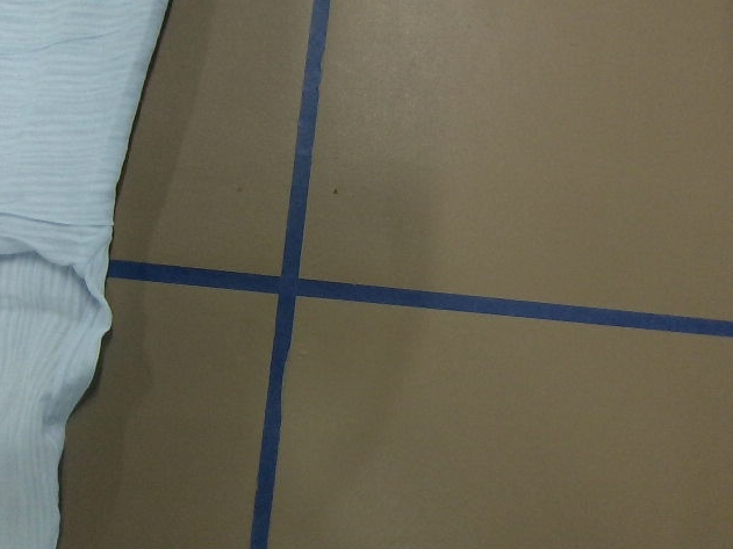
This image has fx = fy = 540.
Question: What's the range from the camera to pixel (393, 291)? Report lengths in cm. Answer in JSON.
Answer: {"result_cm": 31.1}

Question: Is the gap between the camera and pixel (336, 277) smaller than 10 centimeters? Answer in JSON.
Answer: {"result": false}

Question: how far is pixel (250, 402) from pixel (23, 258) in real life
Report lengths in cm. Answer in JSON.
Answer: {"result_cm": 14.3}

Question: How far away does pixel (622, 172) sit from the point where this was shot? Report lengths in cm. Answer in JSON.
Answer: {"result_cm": 33.0}

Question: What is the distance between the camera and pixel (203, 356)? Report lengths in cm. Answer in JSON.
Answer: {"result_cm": 29.8}

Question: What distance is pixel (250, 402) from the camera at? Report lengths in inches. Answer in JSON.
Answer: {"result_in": 11.8}

